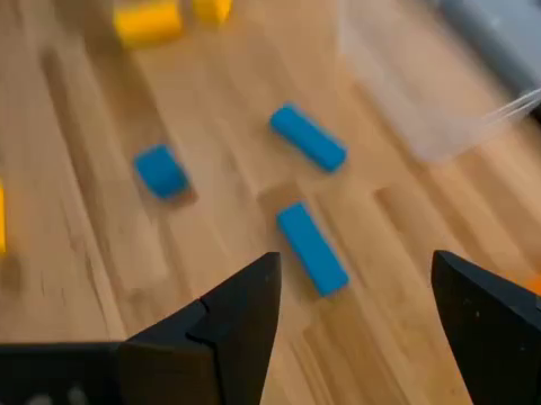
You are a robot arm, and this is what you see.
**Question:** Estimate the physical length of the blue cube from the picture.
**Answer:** 1.8 in.

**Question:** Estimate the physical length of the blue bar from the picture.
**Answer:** 3.1 in.

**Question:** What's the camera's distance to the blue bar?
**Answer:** 11.4 in.

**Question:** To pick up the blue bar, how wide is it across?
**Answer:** 1.0 in.

